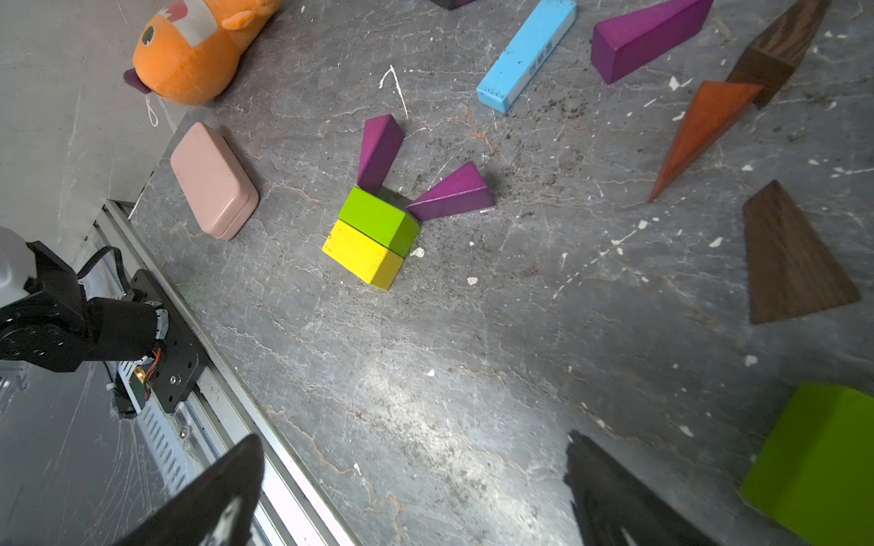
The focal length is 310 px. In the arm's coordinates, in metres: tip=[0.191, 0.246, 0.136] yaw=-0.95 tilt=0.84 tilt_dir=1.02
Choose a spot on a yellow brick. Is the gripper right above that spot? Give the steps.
Yellow brick: pixel (374, 264)
Going straight down, the gripper lands at: (497, 407)
Gap right in the picture ≈ -0.082 m
Gap up in the picture ≈ 0.094 m
Picture right, in the arm's axes = (cos(yaw), sin(yaw)) = (cos(-0.95), sin(-0.95)) = (0.582, -0.813)
Picture up, in the arm's axes = (-sin(yaw), cos(yaw)) = (0.813, 0.582)
Move = gap right · picture right + gap up · picture up = -0.082 · (0.582, -0.813) + 0.094 · (0.813, 0.582) = (0.029, 0.121) m
New position = tip + move = (0.191, 0.246) + (0.029, 0.121) = (0.220, 0.367) m
Length of the move = √(0.029² + 0.121²) = 0.124 m
Lined up (within 0.02 m)? 0.124 ≥ 0.02, so no
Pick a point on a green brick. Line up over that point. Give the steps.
Green brick: pixel (383, 222)
Going straight down, the gripper lands at: (497, 407)
Gap right in the picture ≈ -0.075 m
Gap up in the picture ≈ 0.126 m
Picture right, in the arm's axes = (cos(yaw), sin(yaw)) = (cos(-0.95), sin(-0.95)) = (0.582, -0.813)
Picture up, in the arm's axes = (-sin(yaw), cos(yaw)) = (0.813, 0.582)
Move = gap right · picture right + gap up · picture up = -0.075 · (0.582, -0.813) + 0.126 · (0.813, 0.582) = (0.059, 0.134) m
New position = tip + move = (0.191, 0.246) + (0.059, 0.134) = (0.250, 0.380) m
Length of the move = √(0.059² + 0.134²) = 0.146 m
Lined up to begin with (within 0.02 m)? 0.146 ≥ 0.02, so no
